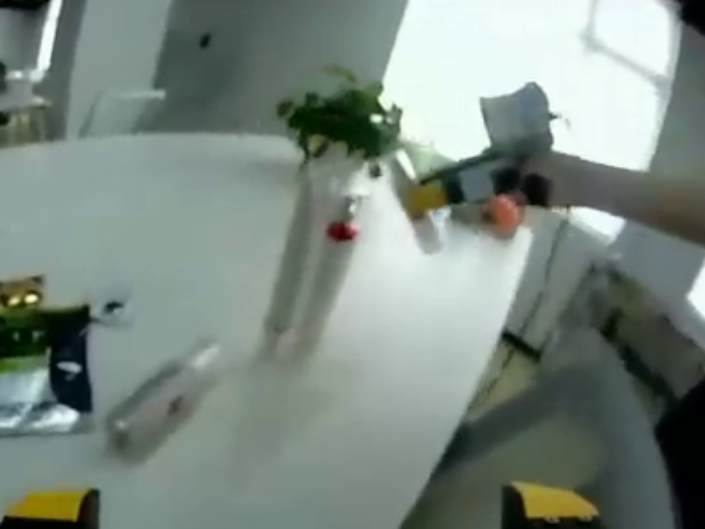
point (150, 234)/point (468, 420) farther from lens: Point (150, 234).
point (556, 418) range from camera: 282 mm.
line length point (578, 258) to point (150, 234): 2328 mm.
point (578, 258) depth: 2089 mm.
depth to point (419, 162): 1713 mm.
